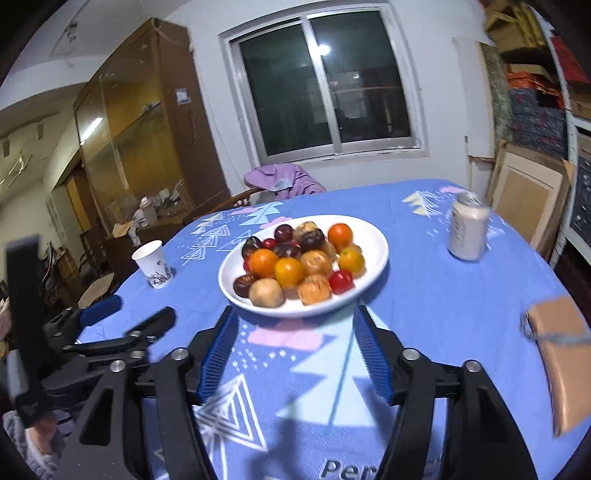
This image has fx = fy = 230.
**quick q: pixel 316,69 under 2400 mm from the cam?**
Yes

**Which has the larger depth value, pixel 469,324 or pixel 246,90?**
Pixel 246,90

**Could you estimate how far pixel 160,393 is from the camera?**
54 mm

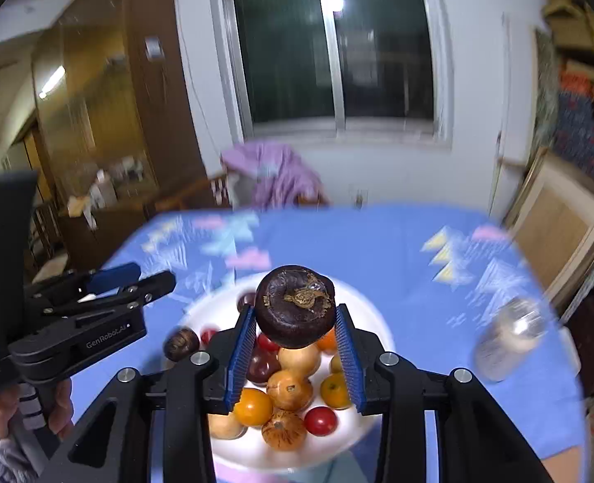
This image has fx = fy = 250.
**quick q: pixel 278,137 under 3000 mm from the cam?**
Yes

**Which has the larger depth value, pixel 413,160 or pixel 372,331?**
Pixel 413,160

**Could you estimate how far pixel 187,166 is from the camera?**
1269 mm

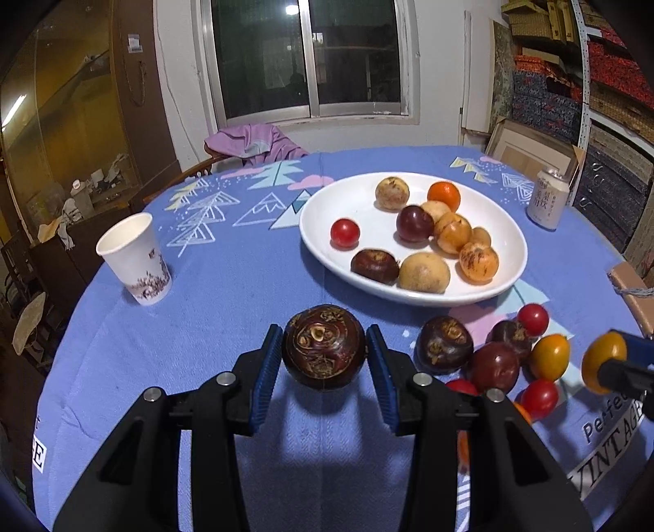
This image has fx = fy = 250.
**quick q: pixel 365,417 under 64 mm from the cam?**
No

**Which has the larger depth value, pixel 399,479 or pixel 442,154?**
Pixel 442,154

**Could you estimate how far pixel 237,344 is from the camera?**
190 mm

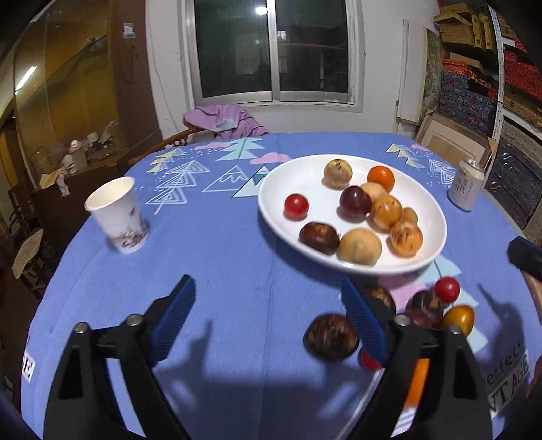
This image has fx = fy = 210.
**quick q: pixel 312,50 under 1700 mm from the cam?**
Yes

**Which has the larger depth value, pixel 332,256 or pixel 356,160?**
Pixel 356,160

**Could you estimate how far pixel 322,198 is from the camera?**
292 mm

